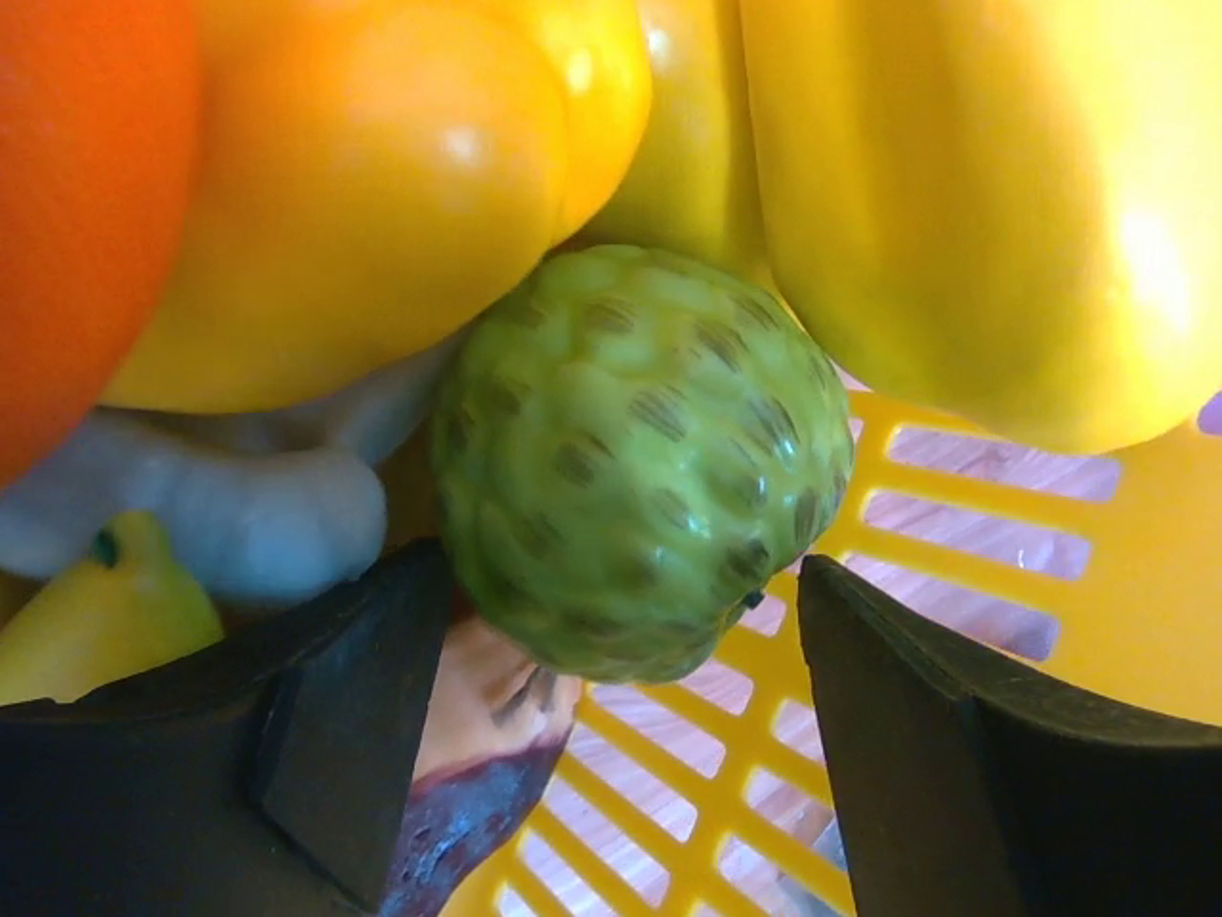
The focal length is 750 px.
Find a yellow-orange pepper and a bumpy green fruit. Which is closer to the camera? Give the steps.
Yellow-orange pepper: at (405, 148), depth ≈ 7.1 cm
Bumpy green fruit: at (642, 440), depth ≈ 9.9 cm
Depths: 7.1 < 9.9
Answer: yellow-orange pepper
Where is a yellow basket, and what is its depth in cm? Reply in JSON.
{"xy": [690, 793], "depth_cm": 15.8}
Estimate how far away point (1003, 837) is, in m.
0.065
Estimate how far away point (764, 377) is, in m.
0.107
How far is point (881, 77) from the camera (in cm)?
9.2
